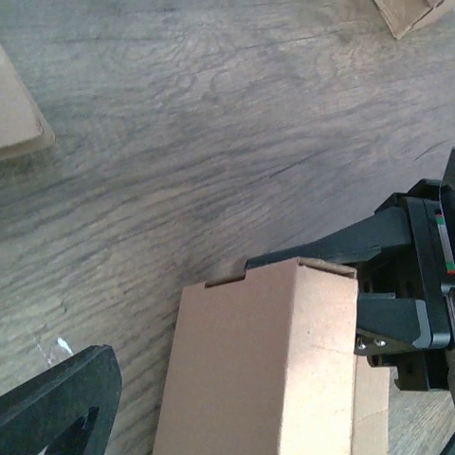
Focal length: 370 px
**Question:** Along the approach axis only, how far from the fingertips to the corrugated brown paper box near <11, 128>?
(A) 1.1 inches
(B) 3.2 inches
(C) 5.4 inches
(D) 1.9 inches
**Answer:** C

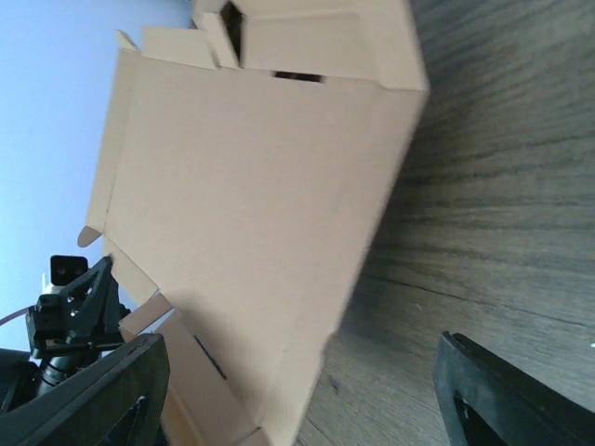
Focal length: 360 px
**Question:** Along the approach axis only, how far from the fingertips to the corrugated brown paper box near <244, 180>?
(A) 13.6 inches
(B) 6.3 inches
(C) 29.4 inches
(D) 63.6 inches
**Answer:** B

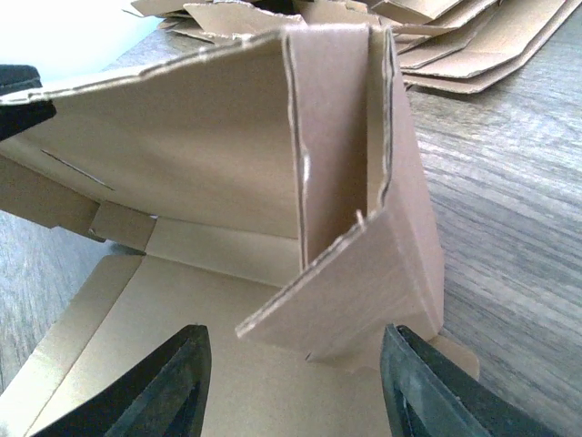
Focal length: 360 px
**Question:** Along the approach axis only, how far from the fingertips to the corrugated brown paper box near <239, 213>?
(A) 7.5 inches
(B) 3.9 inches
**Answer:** B

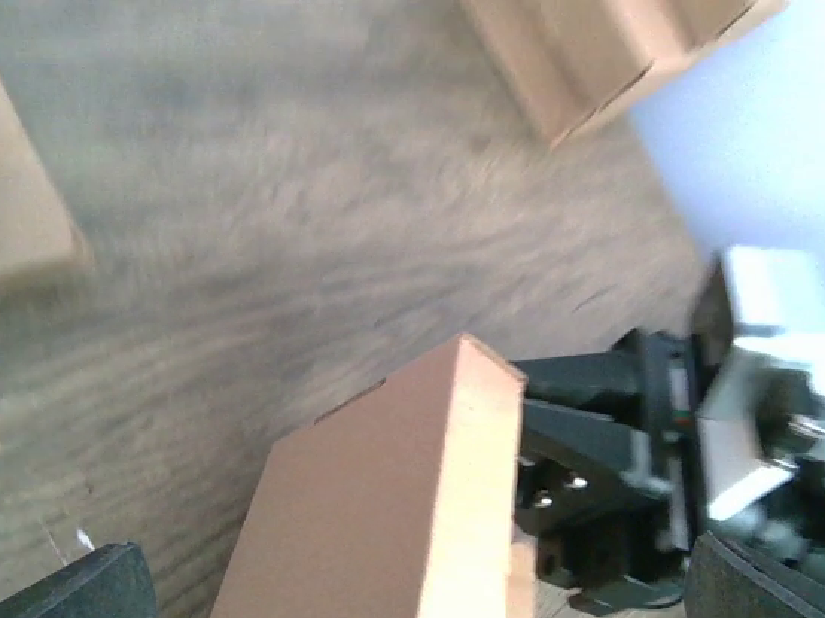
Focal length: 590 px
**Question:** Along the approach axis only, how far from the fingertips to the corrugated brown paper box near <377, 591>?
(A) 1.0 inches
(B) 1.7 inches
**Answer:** B

